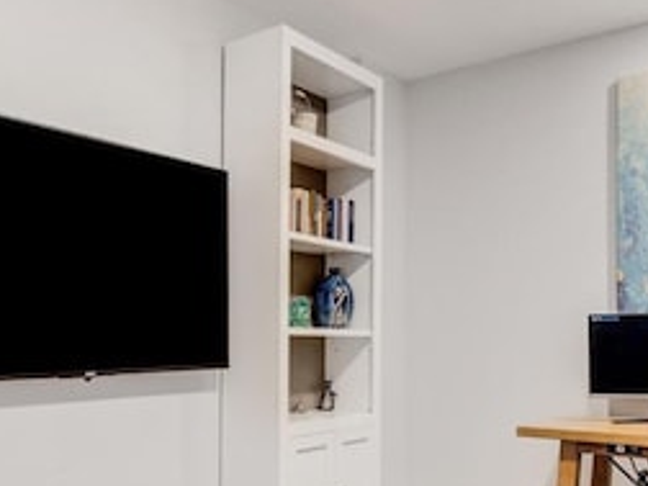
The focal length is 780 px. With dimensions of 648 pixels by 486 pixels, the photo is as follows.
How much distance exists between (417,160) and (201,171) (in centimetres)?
178

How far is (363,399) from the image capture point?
3630mm

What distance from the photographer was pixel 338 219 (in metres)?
3.64

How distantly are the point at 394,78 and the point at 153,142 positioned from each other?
1.93 metres

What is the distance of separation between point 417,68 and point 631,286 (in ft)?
5.25

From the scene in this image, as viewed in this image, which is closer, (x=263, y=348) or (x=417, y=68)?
(x=263, y=348)

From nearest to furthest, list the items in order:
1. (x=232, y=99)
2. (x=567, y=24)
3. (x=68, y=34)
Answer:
(x=68, y=34), (x=232, y=99), (x=567, y=24)

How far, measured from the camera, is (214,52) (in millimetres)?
3331

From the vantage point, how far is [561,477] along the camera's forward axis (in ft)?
10.2

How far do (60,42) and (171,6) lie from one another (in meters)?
0.63

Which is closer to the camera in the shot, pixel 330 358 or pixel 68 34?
pixel 68 34

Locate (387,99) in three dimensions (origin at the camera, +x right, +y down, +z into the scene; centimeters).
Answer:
(32, -77, 445)

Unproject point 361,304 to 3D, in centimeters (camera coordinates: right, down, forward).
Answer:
(16, 30, 368)

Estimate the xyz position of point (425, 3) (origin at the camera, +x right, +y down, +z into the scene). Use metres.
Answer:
(0.42, -1.03, 3.61)

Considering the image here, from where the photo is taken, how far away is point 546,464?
391cm

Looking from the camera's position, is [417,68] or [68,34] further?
[417,68]

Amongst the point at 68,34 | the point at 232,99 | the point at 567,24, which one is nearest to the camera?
the point at 68,34

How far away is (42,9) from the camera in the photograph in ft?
8.60

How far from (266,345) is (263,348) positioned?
16mm

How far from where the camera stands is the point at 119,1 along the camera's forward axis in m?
2.93

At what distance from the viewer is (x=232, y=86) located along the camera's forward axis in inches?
130

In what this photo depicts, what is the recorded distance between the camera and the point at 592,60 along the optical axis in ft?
13.3

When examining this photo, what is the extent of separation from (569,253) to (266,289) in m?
1.67
